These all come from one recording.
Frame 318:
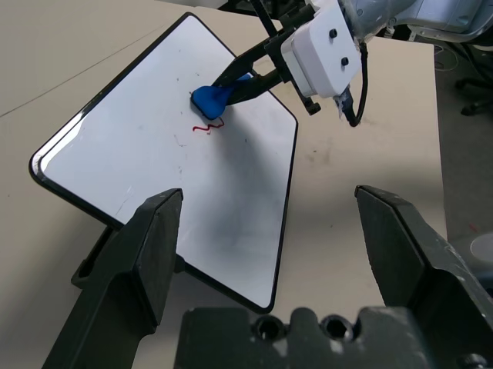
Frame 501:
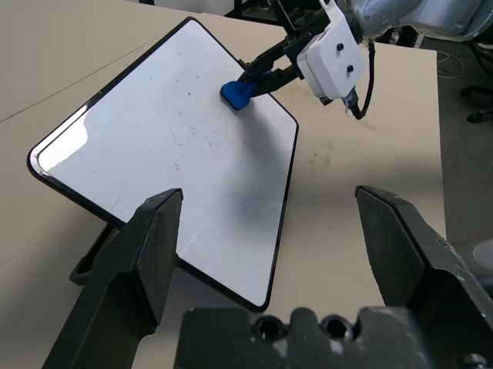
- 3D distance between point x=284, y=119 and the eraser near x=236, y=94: 9.6 centimeters.
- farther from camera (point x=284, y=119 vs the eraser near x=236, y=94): Point x=284, y=119.
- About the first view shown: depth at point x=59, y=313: 22.8 centimeters.
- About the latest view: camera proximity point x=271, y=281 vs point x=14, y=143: Point x=271, y=281.
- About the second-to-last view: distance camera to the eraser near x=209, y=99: 29.0 centimeters.
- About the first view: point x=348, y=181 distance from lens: 36.0 centimeters.
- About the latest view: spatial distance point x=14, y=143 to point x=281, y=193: 33.1 centimeters.
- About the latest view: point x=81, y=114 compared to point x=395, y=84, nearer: Point x=81, y=114.
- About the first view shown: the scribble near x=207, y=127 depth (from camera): 28.8 centimeters.
